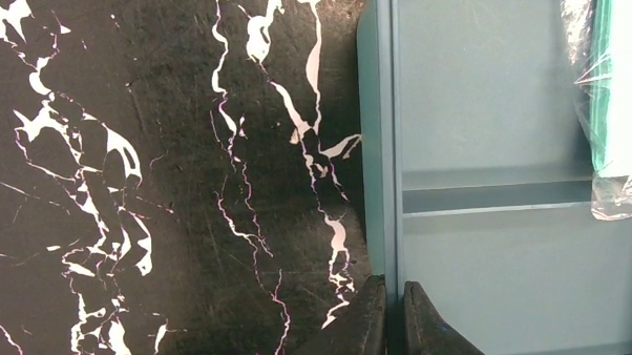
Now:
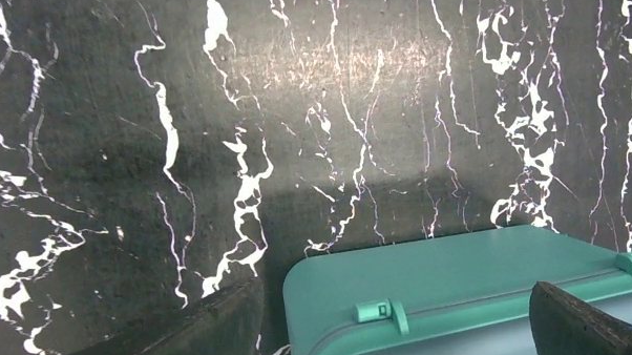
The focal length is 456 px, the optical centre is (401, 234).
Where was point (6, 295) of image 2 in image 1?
[2, 3]
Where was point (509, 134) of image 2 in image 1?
out of view
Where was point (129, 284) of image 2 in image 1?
[154, 11]
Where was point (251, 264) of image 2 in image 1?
[312, 4]
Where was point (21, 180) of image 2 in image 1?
out of view
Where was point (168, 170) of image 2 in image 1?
out of view
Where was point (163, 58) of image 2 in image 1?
out of view
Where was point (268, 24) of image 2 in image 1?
out of view
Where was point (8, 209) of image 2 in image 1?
out of view
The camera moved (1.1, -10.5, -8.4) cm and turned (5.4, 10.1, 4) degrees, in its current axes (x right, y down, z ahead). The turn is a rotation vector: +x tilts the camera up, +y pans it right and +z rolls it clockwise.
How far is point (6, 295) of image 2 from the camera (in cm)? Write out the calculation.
In image 1: (2, 3)
Lens distortion: too large to triangulate
Depth ≈ 25.5 cm
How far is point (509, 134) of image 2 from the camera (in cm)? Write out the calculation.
In image 1: out of view, so can't triangulate
Depth ≈ 34.1 cm
